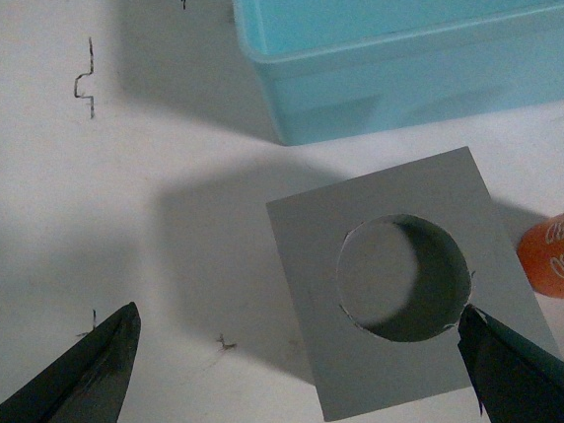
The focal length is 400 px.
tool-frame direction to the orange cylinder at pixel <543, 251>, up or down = down
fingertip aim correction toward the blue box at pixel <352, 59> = right 3.2 centimetres, up 4.8 centimetres
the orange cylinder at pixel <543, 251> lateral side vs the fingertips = right
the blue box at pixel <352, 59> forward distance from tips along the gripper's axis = 9.9 centimetres
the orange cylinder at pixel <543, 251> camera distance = 19.9 centimetres
